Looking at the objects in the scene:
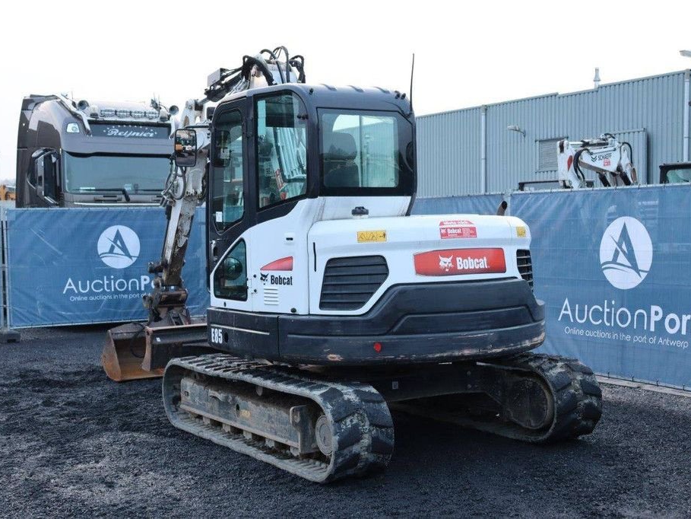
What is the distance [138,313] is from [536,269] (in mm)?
7577

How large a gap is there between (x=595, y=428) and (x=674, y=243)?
2.23m

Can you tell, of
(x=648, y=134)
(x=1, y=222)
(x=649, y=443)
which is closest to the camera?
(x=649, y=443)

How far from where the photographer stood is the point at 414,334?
6.39m

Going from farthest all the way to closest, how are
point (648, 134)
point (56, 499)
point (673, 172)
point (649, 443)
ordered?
point (648, 134) > point (673, 172) > point (649, 443) > point (56, 499)

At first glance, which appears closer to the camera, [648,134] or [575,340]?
[575,340]

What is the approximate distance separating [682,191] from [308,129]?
14.2ft

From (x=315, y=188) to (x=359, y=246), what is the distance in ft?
1.98

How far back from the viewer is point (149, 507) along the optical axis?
6.03m

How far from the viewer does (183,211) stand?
9912mm

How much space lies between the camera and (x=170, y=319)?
10519 millimetres

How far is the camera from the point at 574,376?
7.33m

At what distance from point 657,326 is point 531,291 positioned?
256 centimetres

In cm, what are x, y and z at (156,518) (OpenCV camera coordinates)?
(-129, 177, 580)

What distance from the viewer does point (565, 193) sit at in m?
10.1

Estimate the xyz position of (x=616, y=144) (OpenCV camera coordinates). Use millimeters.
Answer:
(5763, -2437, 17849)

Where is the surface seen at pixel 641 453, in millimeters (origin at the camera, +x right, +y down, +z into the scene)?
(2525, 1654, 7134)

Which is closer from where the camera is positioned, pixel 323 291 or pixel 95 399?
pixel 323 291

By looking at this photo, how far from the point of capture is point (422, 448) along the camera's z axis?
24.3 ft

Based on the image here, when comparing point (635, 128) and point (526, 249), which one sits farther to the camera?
point (635, 128)

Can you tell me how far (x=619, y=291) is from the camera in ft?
30.5

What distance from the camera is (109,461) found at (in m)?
7.17

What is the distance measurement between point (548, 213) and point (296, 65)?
365 centimetres
